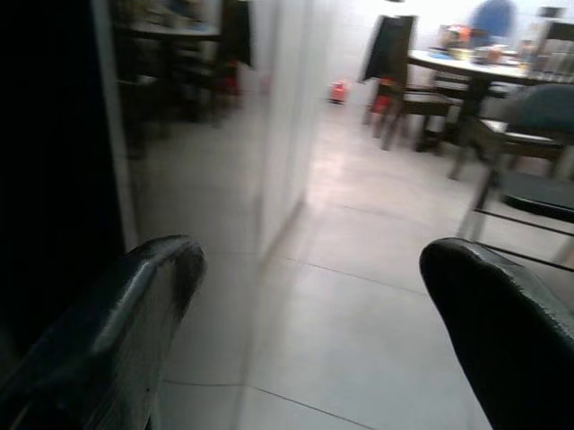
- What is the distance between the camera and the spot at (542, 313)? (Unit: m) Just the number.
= 0.063
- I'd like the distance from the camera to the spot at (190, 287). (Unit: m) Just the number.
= 0.098
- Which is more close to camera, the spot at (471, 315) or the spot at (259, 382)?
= spot at (471, 315)
